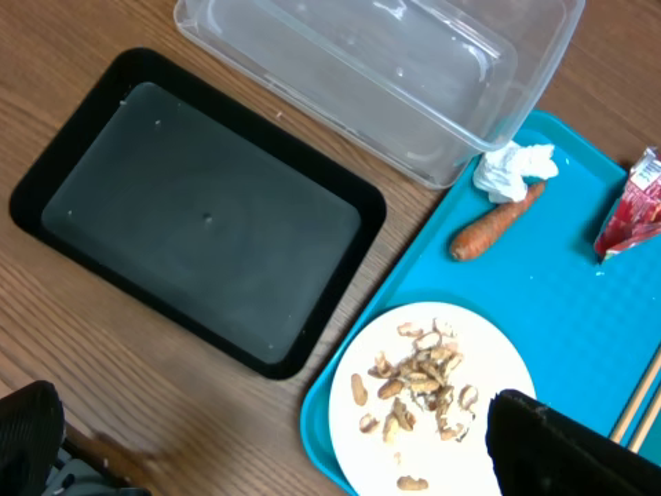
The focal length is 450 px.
(1) With the camera turning leftward, would whatever is at the centre of the current view leave the shot earlier or later than the black tray at pixel column 172, row 192?
Solution: Earlier.
(2) Of the two upright gridlines in a rule-of-thirds overlay, which one, right or left, is closer to the black tray at pixel column 172, row 192?
Solution: Left.
